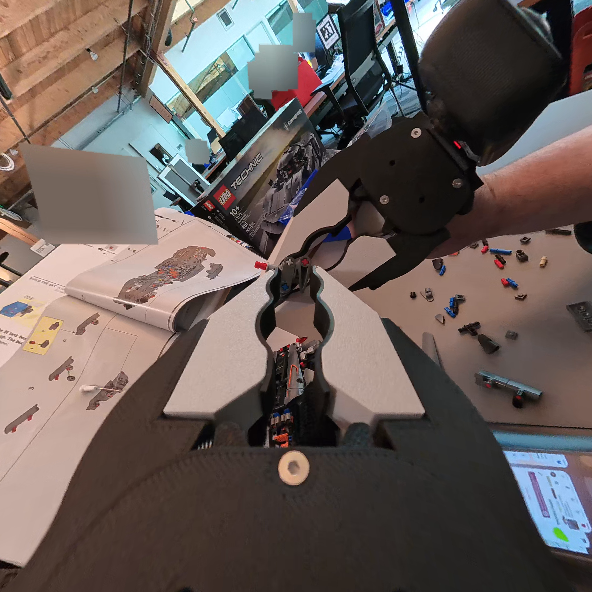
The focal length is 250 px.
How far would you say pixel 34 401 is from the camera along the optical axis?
30.0 centimetres

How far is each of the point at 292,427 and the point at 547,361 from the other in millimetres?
286

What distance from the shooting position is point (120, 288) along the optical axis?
13.95 inches

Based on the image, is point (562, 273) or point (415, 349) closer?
point (415, 349)

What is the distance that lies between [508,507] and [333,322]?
0.061 meters

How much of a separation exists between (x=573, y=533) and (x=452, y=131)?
0.278 meters

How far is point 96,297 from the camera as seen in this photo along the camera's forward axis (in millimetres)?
356

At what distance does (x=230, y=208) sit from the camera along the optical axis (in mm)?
564

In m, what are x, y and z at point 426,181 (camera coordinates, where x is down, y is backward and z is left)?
(-0.071, -0.155, -0.081)

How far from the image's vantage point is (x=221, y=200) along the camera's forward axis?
55.0cm

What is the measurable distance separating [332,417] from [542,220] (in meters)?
0.248

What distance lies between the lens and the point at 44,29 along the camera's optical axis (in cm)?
361.0

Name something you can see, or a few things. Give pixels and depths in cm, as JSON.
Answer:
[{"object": "open white instruction booklet", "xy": [105, 320], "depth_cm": 35.1}, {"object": "dark printed Lego set box", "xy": [256, 192], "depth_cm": 60.2}, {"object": "grey table", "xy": [528, 368], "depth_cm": 25.2}]

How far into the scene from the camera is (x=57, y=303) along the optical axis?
1.180 ft

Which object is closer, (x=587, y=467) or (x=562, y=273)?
(x=587, y=467)

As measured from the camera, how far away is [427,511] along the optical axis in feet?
0.143

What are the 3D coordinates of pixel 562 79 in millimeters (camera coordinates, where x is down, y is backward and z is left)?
(-63, -72, -77)

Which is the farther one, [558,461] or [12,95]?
[12,95]
